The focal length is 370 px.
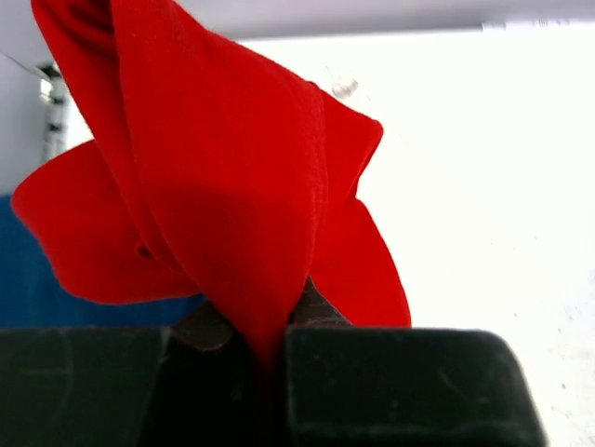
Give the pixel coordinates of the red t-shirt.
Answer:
(233,186)

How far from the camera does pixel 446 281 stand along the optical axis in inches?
11.89

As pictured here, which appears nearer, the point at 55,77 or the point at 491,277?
the point at 491,277

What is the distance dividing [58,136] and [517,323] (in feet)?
1.490

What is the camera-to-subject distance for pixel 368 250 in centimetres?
22.3

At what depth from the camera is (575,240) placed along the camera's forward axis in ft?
0.986

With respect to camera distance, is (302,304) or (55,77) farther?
(55,77)

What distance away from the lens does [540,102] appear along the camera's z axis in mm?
322

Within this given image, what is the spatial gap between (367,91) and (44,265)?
312mm

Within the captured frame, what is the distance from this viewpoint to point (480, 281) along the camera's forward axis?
0.300 meters

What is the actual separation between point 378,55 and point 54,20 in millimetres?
297

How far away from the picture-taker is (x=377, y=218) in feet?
1.033

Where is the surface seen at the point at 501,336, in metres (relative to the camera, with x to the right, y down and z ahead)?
(0.171, 0.088, 0.292)

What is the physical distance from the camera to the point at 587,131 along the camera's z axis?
0.315 meters

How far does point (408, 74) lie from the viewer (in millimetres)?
335

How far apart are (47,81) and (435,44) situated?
39.7 cm

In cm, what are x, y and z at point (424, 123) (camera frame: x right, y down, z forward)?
(12.0, -9.3, 32.6)

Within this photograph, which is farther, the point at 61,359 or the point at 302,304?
the point at 302,304
